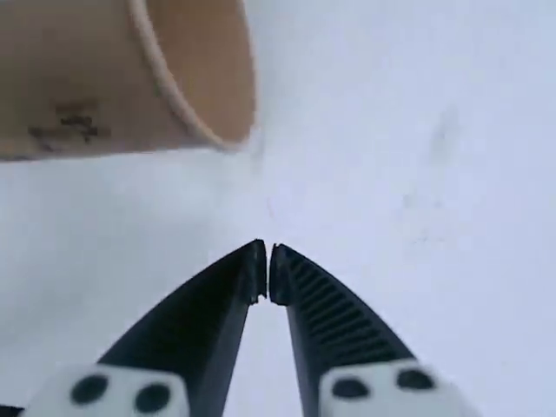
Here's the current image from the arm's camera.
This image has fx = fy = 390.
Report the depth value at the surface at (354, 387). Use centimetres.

7.7 centimetres.

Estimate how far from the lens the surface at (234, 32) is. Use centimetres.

14.6 centimetres.

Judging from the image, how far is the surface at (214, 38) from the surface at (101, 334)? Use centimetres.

17.0 centimetres.

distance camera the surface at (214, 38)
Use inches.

5.8 inches.

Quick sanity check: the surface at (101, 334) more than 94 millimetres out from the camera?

Yes.

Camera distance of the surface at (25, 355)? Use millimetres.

218 millimetres.

